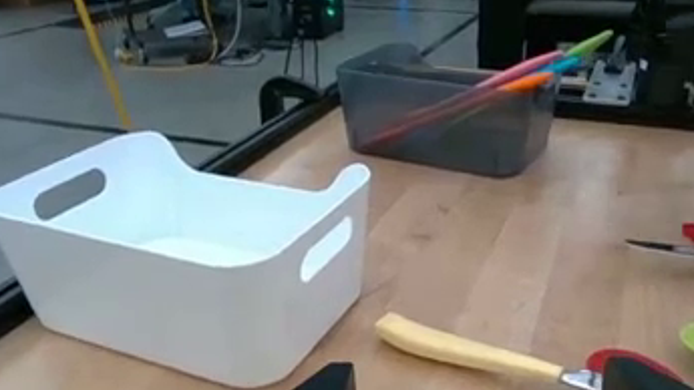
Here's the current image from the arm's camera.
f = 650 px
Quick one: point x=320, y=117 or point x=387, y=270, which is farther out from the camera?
Point x=320, y=117
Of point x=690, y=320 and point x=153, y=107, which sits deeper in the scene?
Point x=153, y=107
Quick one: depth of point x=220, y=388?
334 mm
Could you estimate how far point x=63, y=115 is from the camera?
3262 mm
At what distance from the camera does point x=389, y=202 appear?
528 mm
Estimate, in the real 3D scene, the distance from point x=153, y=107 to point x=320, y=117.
2848 mm
